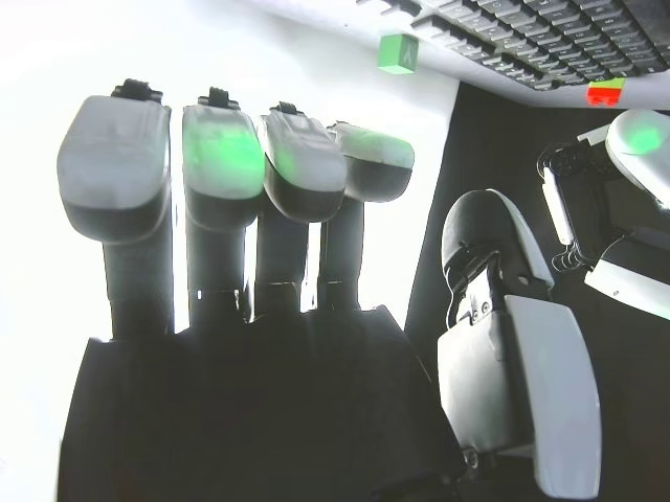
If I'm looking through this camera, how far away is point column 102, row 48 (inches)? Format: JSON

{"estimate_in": 11.4}

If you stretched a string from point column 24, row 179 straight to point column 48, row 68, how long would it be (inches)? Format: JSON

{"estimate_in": 4.2}

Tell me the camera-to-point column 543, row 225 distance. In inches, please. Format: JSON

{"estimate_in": 26.2}

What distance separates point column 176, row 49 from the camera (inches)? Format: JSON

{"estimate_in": 12.6}

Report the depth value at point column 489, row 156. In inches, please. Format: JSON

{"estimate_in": 23.2}

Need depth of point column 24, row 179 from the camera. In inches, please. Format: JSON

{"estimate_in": 12.0}

